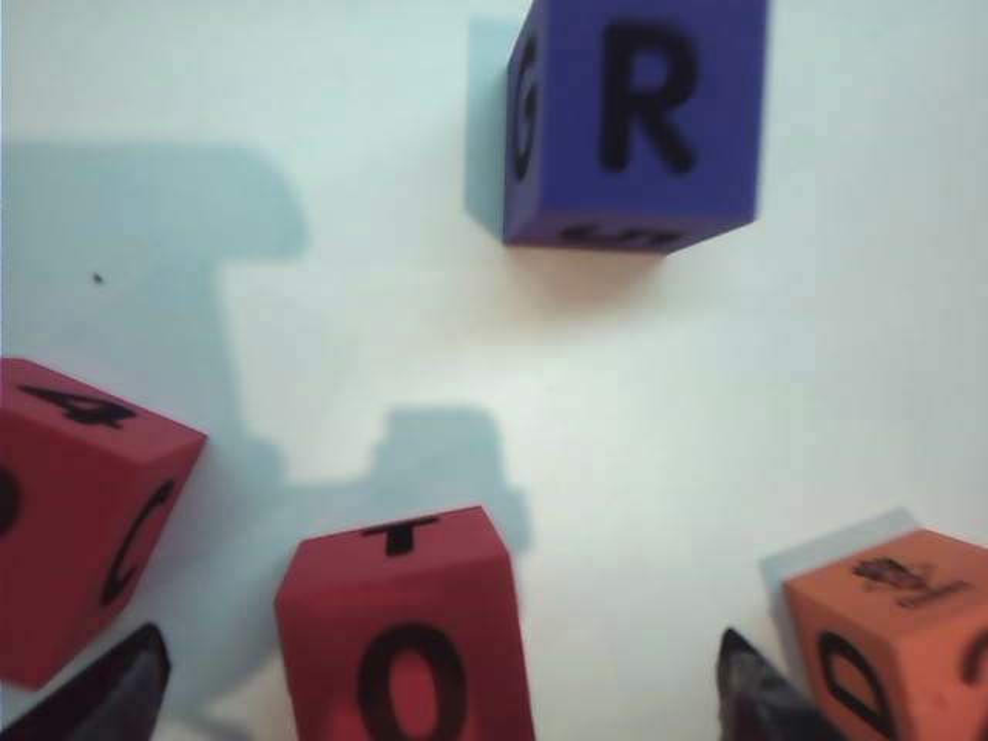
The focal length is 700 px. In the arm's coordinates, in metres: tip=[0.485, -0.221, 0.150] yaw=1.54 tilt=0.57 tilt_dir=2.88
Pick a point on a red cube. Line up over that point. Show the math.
Red cube: pixel (399, 632)
Where the gripper would land: (425, 558)
Offset right in the image ≈ -0.005 m
Offset up in the image ≈ -0.014 m
Image right, in the arm's axes = (cos(yaw), sin(yaw)) = (cos(1.54), sin(1.54)) = (0.031, 1.000)
Image up, in the arm's axes = (-sin(yaw), cos(yaw)) = (-1.000, 0.031)
Move = offset right * image right + offset up * image up = -0.005 * (0.031, 1.000) + (-0.014) * (-1.000, 0.031) = (0.014, -0.005) m
Target = tip + move = (0.485, -0.221) + (0.014, -0.005) = (0.499, -0.226) m
Distance to move = sqrt(0.014^2 + (-0.005)^2) = 0.015 m
Lined up before the move (within 0.02 m)? 0.015 < 0.02, so yes
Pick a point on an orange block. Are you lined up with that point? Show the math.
Orange block: pixel (889, 618)
Where the gripper would land: (425, 558)
Offset right in the image ≈ 0.121 m
Offset up in the image ≈ -0.018 m
Image right, in the arm's axes = (cos(yaw), sin(yaw)) = (cos(1.54), sin(1.54)) = (0.031, 1.000)
Image up, in the arm's axes = (-sin(yaw), cos(yaw)) = (-1.000, 0.031)
Move = offset right * image right + offset up * image up = 0.121 * (0.031, 1.000) + (-0.018) * (-1.000, 0.031) = (0.022, 0.120) m
Target = tip + move = (0.485, -0.221) + (0.022, 0.120) = (0.507, -0.101) m
Distance to move = sqrt(0.022^2 + 0.120^2) = 0.122 m
Lined up (within 0.02 m)? 0.122 >= 0.02, so no
